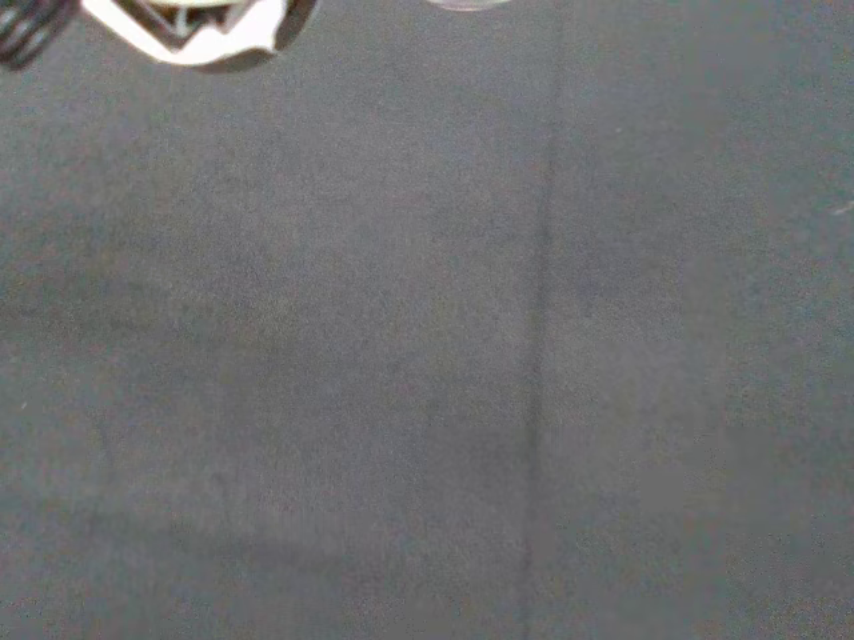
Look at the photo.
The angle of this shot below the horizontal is 57°.
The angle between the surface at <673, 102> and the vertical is 90°.
